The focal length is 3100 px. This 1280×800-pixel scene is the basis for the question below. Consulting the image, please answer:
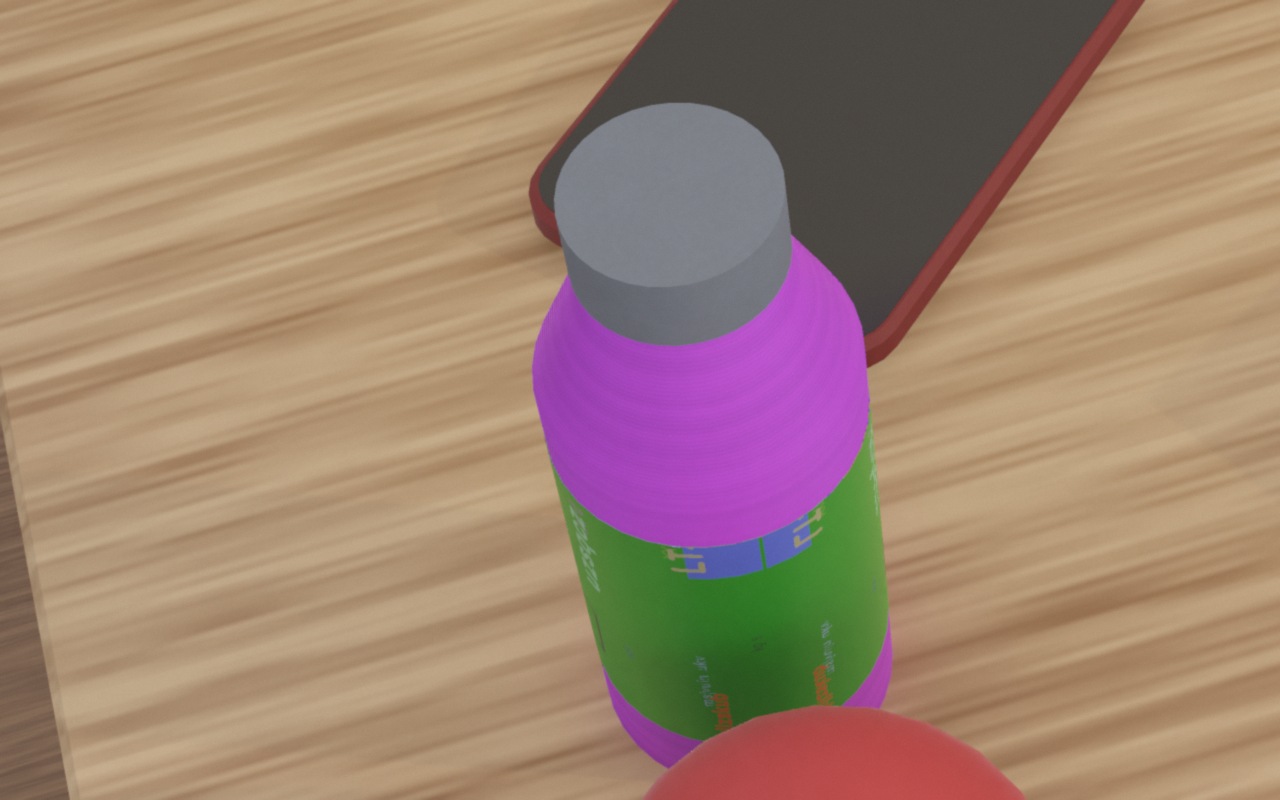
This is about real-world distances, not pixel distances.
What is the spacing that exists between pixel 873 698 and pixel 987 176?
0.10 m

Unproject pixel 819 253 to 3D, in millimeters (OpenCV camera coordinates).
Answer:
(31, -25, 535)

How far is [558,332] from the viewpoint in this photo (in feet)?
1.38

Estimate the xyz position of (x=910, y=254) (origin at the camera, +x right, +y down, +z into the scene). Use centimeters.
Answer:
(4.6, -2.5, 53.3)

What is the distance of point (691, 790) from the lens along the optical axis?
42.5 cm

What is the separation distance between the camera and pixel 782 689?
1.523 ft

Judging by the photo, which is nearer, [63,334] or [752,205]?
[752,205]

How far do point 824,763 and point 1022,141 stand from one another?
0.532 ft

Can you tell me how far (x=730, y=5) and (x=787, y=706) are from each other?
0.510ft

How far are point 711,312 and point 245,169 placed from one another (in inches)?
7.64

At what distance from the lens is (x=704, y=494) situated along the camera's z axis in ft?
1.37

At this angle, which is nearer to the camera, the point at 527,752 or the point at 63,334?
the point at 527,752

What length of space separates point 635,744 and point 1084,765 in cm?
7.1

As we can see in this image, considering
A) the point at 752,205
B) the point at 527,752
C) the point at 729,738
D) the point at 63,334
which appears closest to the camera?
the point at 752,205

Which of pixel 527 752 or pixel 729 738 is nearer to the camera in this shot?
pixel 729 738

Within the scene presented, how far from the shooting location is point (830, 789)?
41.7 cm

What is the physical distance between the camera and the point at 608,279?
394 millimetres

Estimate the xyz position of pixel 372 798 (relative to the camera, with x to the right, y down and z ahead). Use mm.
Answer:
(-43, 64, 495)

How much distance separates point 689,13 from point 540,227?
0.05 m

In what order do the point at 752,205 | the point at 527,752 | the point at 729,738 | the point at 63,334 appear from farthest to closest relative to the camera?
the point at 63,334 > the point at 527,752 > the point at 729,738 > the point at 752,205

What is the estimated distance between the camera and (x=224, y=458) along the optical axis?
0.54m

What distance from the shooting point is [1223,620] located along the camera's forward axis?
0.50 meters

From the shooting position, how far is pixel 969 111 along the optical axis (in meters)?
0.55
